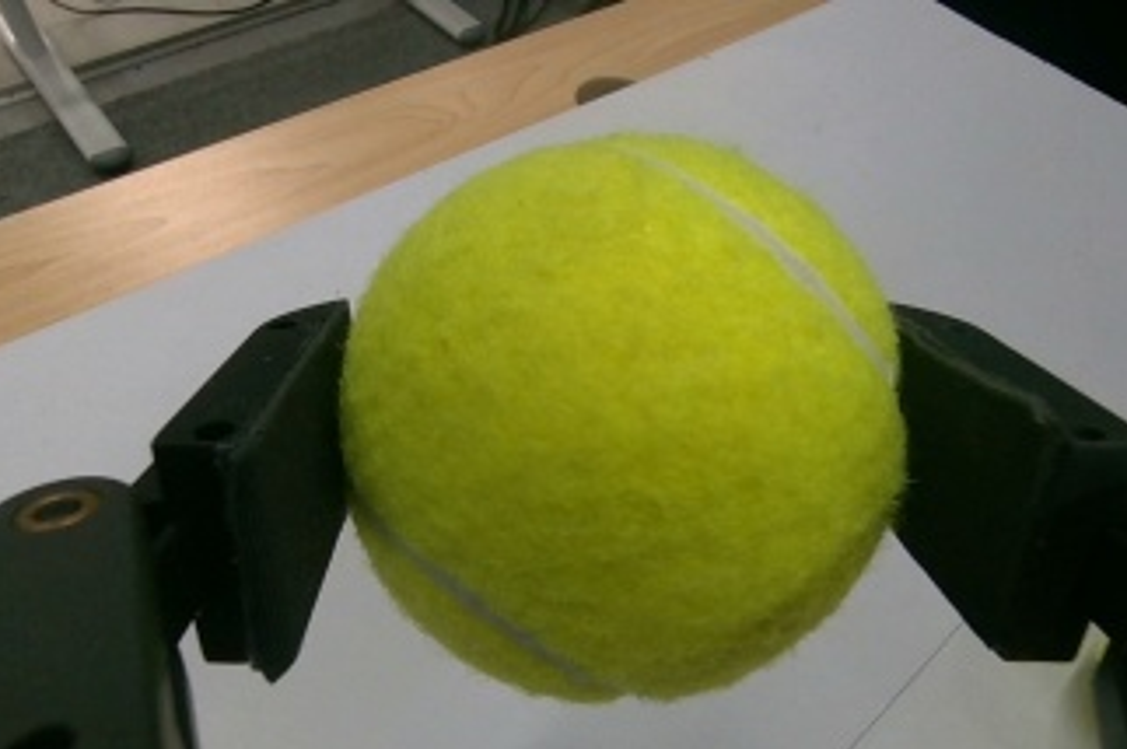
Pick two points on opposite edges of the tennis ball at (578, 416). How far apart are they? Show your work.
Physical size ≈ 6.6 cm
Endpoints: (344, 416), (897, 416)
Apparent size = 897 - 344 = 553 px
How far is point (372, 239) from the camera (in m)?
0.345
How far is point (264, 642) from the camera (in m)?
0.081
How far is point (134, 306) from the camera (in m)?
0.309
